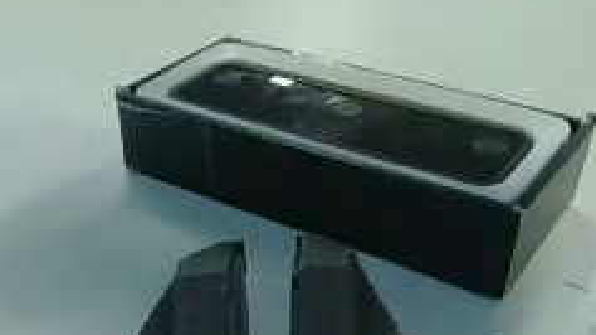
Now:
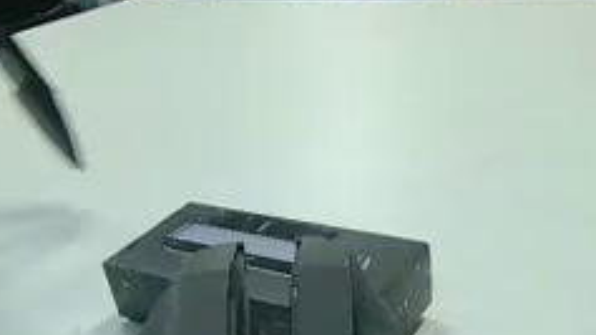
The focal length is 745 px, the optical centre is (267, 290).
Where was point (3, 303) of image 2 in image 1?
out of view
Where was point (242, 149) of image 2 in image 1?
out of view
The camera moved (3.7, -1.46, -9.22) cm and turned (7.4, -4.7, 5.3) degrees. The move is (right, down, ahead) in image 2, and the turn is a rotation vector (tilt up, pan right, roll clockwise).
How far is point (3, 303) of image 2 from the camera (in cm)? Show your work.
Same point in image 1: out of view, so can't triangulate
Estimated depth ≈ 32.4 cm
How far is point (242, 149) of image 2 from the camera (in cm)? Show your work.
Same point in image 1: out of view, so can't triangulate
Estimated depth ≈ 45.5 cm
